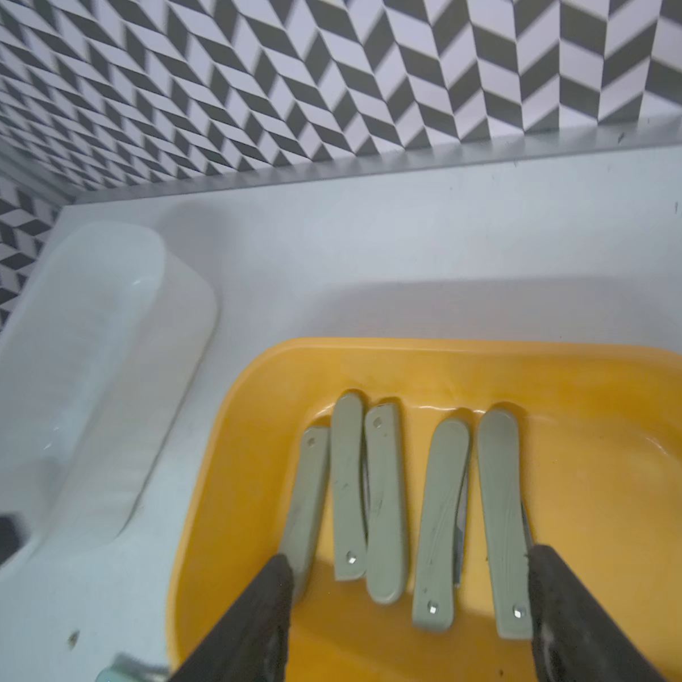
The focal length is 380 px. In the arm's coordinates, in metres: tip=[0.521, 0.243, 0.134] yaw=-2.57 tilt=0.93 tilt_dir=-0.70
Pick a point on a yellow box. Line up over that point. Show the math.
Yellow box: at (671, 495)
Going straight down, the gripper lands at: (461, 547)
Offset right in the image ≈ 0.094 m
Offset up in the image ≈ 0.022 m
Image right, in the arm's axes = (cos(yaw), sin(yaw)) = (cos(-2.57), sin(-2.57)) = (-0.841, -0.541)
Image up, in the arm's axes = (-sin(yaw), cos(yaw)) = (0.541, -0.841)
Move = offset right × image right + offset up × image up = 0.094 × (-0.841, -0.541) + 0.022 × (0.541, -0.841) = (-0.067, -0.069) m
Target = tip + move = (0.521, 0.243) + (-0.067, -0.069) = (0.454, 0.174) m
Distance to move = √((-0.067)² + (-0.069)²) = 0.096 m
Lined up before moving (within 0.02 m)? 0.096 ≥ 0.02, so no
